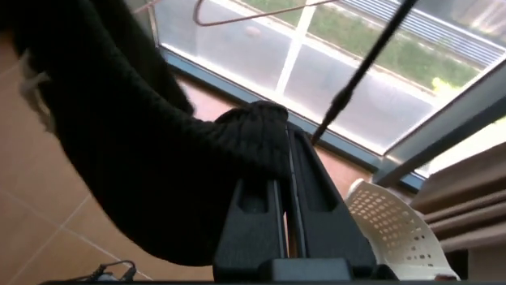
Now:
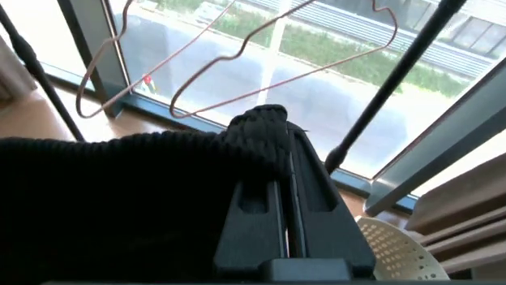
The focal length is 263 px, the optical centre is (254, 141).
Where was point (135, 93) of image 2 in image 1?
[161, 47]
